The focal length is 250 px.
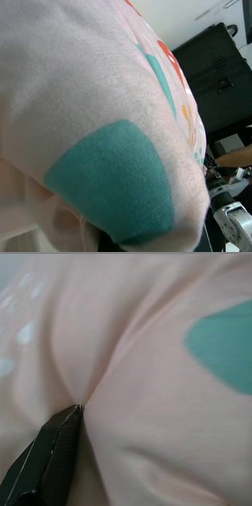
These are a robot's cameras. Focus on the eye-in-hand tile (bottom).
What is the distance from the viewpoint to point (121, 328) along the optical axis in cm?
9.8

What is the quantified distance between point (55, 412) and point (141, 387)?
4.5 centimetres

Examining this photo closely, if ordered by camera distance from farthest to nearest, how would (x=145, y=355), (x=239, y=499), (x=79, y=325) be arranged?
1. (x=79, y=325)
2. (x=145, y=355)
3. (x=239, y=499)

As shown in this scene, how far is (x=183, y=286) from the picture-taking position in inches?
3.60

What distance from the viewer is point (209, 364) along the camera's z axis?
6.5cm

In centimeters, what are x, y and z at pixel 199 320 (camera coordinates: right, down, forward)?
(2.1, -1.7, 7.4)

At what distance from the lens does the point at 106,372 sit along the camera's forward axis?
10.0 cm

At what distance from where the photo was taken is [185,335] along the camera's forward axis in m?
0.07

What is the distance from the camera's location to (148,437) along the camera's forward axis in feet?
0.23

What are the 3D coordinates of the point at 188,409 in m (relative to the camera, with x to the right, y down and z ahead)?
(0.016, 0.007, 0.065)

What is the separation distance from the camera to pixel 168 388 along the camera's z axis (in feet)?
0.23

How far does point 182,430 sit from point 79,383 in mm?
56

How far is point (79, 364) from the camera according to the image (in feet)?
0.35

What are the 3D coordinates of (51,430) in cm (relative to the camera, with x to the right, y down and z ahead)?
(-2.5, 1.7, 8.6)

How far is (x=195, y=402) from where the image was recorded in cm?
6.4

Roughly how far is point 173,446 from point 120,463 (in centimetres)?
2.0

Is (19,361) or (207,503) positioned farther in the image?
(19,361)

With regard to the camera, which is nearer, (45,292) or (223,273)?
(223,273)

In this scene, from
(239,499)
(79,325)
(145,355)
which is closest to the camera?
(239,499)

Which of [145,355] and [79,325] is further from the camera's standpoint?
[79,325]

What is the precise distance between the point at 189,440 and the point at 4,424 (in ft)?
0.25

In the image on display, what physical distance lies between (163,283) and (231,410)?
0.06m

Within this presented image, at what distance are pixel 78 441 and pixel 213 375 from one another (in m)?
0.06
